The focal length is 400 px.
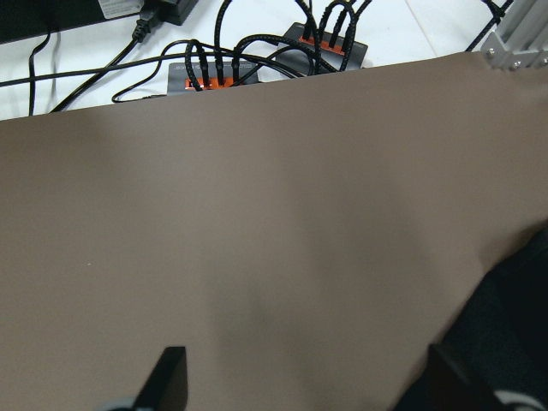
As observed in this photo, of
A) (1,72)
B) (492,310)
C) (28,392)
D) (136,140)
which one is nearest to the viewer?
(28,392)

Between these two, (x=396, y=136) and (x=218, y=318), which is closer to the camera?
(x=218, y=318)

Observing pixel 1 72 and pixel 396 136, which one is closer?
pixel 396 136

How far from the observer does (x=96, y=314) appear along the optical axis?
23.5cm

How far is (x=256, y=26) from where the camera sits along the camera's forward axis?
0.44 m

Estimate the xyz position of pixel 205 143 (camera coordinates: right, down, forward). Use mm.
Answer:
(-50, -47, 295)

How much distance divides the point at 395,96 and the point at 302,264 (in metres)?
0.16

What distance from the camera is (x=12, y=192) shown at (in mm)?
269

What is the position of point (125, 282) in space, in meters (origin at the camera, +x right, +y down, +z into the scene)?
(-0.091, 0.046, 0.244)

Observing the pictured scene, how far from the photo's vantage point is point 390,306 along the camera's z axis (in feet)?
0.81

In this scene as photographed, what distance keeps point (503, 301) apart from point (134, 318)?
22.6 centimetres

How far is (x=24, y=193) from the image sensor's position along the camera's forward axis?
26.8cm

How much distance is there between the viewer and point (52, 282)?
0.798 feet

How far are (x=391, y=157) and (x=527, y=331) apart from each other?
0.469 ft

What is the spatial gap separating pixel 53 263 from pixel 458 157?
0.29m

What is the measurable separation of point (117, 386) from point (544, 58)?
386 mm

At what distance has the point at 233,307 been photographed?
0.789 ft

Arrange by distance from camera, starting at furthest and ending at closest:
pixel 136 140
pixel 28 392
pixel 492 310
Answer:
pixel 136 140, pixel 492 310, pixel 28 392

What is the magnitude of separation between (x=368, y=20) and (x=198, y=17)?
19.2 centimetres

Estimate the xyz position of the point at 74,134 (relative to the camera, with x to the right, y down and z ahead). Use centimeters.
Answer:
(-14.5, -5.3, 28.9)

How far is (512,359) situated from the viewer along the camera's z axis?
0.768 ft

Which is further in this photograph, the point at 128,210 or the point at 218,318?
the point at 128,210

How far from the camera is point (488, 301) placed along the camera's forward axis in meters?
0.25
